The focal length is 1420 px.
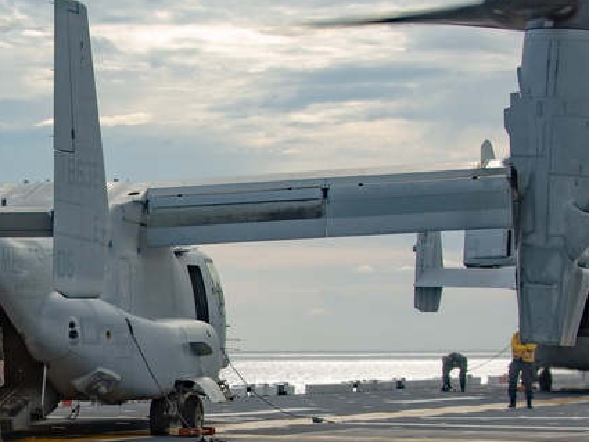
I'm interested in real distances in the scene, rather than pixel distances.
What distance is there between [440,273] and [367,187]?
931 inches

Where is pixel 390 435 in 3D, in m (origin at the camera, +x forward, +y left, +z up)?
(24.90, -1.67, -3.76)

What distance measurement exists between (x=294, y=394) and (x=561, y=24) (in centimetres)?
2351

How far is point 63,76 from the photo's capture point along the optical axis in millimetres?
19368

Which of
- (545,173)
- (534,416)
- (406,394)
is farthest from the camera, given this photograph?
(406,394)

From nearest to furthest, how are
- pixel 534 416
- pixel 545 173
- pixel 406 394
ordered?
1. pixel 545 173
2. pixel 534 416
3. pixel 406 394

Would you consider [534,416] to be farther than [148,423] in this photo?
Yes

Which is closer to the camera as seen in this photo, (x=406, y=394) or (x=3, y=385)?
(x=3, y=385)

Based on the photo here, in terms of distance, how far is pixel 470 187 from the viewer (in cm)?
2263

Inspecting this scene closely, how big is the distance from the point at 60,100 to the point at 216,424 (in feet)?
35.2

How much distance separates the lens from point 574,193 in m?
22.6

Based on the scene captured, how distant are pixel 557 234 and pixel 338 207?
3.44 metres

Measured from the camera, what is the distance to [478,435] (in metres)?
25.1

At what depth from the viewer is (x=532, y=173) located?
22.6m

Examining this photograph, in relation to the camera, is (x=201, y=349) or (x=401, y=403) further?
(x=401, y=403)

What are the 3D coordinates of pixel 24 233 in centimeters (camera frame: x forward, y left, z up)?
(1878, 361, -16)

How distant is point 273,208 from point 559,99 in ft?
15.9

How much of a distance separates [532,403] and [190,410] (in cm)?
1667

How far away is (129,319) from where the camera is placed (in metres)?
23.2

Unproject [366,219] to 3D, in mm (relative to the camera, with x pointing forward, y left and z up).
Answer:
(22989, -1145, 16)

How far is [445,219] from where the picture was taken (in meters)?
22.6

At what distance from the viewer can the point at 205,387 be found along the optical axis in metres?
24.9

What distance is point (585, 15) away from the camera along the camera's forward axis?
22.6 meters
